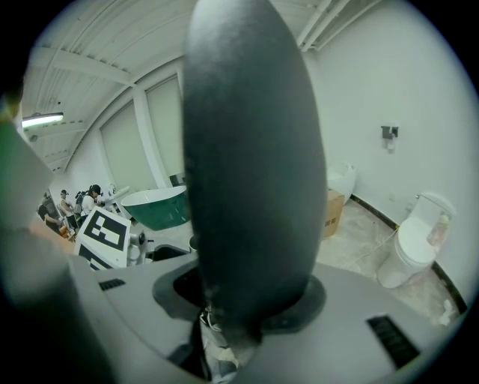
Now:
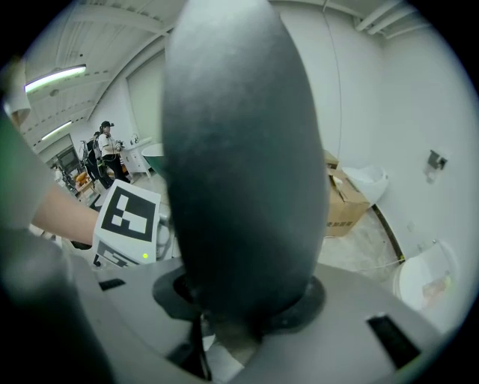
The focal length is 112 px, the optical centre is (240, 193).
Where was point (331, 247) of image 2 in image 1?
[327, 247]
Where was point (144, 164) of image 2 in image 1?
[125, 214]
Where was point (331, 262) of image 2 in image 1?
[331, 261]
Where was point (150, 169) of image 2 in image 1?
[132, 219]
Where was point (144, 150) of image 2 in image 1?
[123, 200]
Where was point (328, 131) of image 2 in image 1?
hidden
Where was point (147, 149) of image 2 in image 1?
[126, 199]
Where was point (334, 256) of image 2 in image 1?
[333, 255]
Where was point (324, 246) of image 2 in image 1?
[319, 249]
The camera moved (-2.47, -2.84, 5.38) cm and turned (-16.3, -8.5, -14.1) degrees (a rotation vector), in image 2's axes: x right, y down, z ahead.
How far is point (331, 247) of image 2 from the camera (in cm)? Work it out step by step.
Match in image 1: (327, 247)
Lens distortion: too large to triangulate
Depth ≈ 82.5 cm
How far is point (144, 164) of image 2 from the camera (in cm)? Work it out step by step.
Match in image 1: (125, 214)
Lens distortion: too large to triangulate
Depth ≈ 193.4 cm
